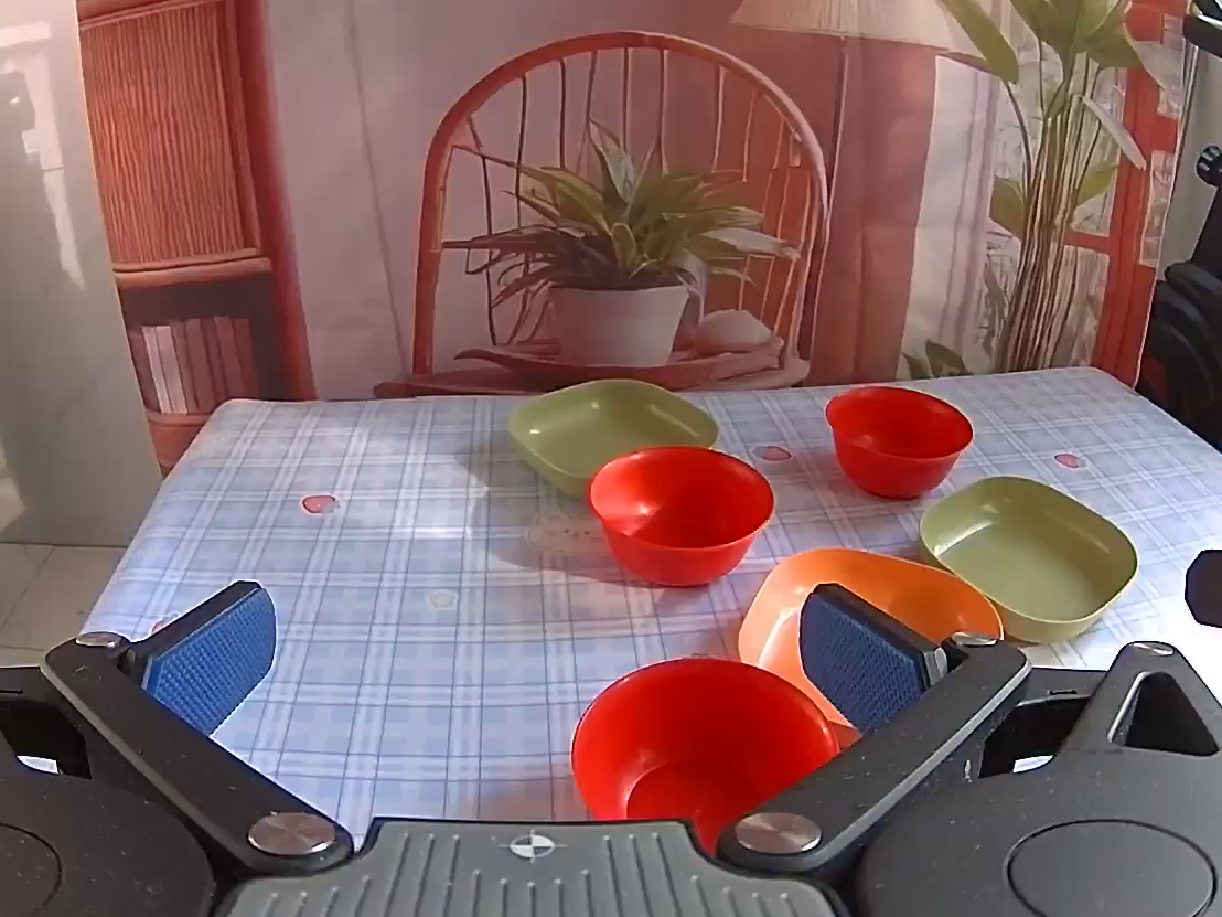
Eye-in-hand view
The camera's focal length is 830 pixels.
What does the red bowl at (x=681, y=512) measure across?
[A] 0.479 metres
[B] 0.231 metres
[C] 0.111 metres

C

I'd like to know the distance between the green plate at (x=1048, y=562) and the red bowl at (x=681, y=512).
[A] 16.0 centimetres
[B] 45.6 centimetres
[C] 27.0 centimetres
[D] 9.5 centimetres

C

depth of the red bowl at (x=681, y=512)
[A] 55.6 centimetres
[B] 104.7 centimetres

A

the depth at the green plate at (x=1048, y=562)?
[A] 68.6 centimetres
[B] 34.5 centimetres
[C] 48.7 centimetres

C

